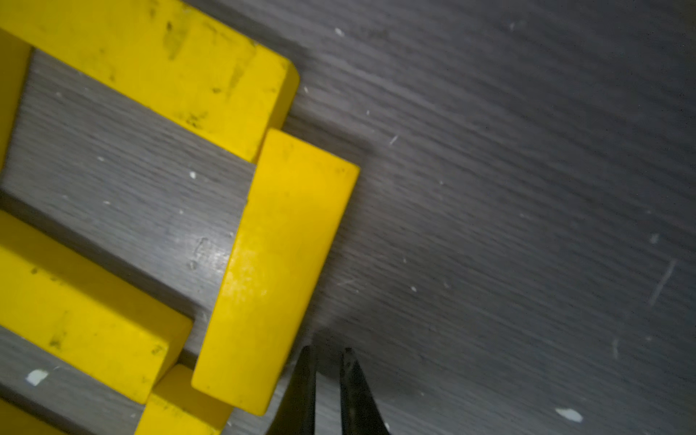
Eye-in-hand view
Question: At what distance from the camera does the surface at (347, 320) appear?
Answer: That's 9.3 cm.

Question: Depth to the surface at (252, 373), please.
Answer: Around 8.7 cm.

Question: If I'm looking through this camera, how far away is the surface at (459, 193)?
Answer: The camera is 8.2 cm from the surface at (459, 193).

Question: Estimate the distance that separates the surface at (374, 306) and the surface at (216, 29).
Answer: 9.6 cm or so.

